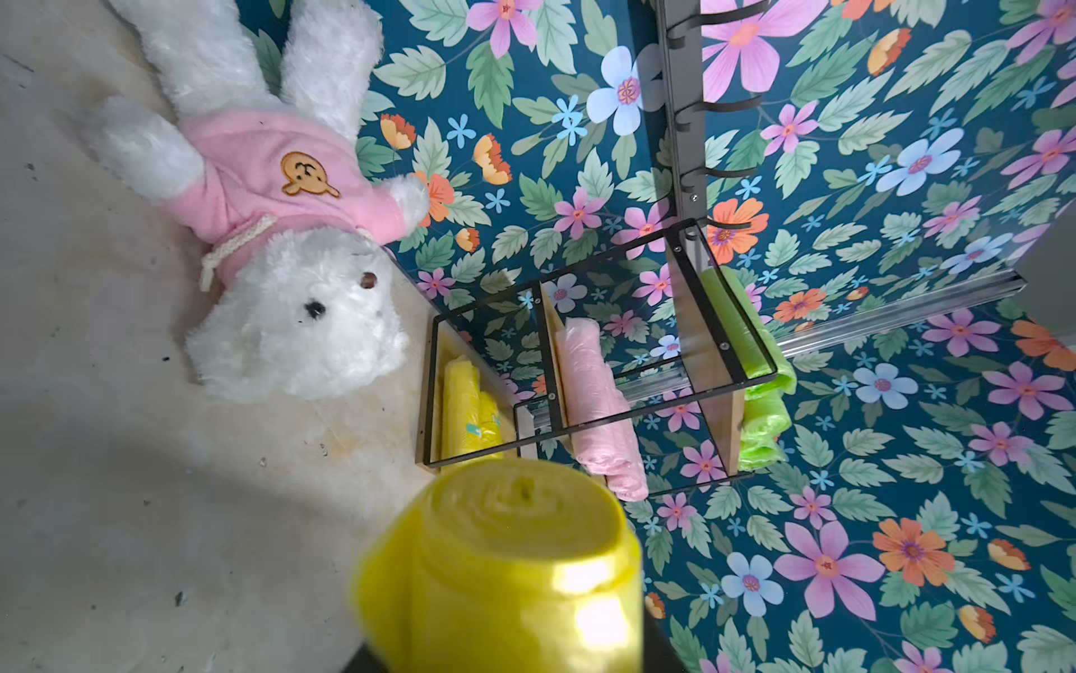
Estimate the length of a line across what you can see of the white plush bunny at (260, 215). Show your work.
Real size ≈ 23.0 cm
Endpoints: (260, 70), (260, 398)
Size in pixels = 398 − 70 = 328 px
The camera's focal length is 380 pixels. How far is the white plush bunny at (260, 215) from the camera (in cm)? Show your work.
Distance = focal length × real size / size in pixels = 380 × 23.0 / 328 = 26.6 cm
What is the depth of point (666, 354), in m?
0.827
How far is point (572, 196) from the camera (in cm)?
51.7
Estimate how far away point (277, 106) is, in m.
0.277
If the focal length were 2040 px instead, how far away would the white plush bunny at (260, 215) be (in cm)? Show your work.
Distance = focal length × real size / size in pixels = 2040 × 23.0 / 328 = 143.0 cm
